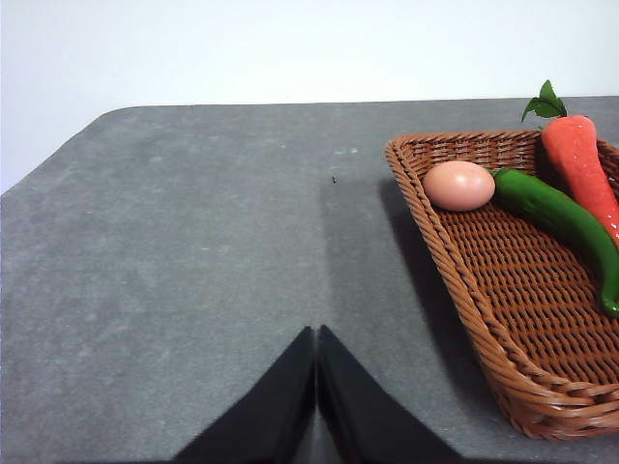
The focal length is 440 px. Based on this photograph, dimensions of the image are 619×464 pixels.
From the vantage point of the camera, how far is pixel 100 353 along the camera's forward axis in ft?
0.918

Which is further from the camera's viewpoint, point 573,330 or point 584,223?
point 584,223

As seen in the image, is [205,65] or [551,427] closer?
[551,427]

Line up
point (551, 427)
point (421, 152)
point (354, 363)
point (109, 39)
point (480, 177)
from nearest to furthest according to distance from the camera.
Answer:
1. point (354, 363)
2. point (551, 427)
3. point (480, 177)
4. point (421, 152)
5. point (109, 39)

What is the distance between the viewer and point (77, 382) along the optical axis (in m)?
0.261

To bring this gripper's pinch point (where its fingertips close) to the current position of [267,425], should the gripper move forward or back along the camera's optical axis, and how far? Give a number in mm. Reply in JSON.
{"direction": "back", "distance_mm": 49}

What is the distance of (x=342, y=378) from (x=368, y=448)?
0.072 feet

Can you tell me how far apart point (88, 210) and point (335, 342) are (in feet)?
1.314

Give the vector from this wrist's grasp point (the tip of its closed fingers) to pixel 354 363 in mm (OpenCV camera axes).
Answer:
(7, -1, -26)

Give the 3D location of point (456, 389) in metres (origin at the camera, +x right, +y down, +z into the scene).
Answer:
(0.079, 0.089, 0.252)

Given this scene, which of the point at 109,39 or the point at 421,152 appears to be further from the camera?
the point at 109,39

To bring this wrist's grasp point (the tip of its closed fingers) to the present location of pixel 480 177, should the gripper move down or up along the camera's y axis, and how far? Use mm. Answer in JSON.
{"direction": "up", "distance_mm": 77}

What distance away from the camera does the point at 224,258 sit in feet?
1.187

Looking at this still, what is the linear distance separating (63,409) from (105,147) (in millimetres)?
415

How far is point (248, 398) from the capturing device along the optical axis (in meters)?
0.083

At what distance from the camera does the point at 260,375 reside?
26.3 cm

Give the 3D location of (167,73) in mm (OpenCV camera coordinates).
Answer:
(-230, -246, 682)

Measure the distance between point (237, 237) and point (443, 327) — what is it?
19.1cm

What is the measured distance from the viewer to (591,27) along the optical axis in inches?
27.04

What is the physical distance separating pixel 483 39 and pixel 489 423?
628mm

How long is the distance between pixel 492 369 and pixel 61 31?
725mm

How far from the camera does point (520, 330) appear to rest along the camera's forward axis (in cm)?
27.3

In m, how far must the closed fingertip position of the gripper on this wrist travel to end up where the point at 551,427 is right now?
0.140

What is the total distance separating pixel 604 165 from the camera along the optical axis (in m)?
0.373

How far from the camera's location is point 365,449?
0.223 feet

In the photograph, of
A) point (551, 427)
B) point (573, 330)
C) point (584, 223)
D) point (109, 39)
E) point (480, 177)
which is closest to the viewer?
point (551, 427)

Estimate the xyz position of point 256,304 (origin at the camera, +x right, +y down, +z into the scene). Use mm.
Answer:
(-43, 52, 314)
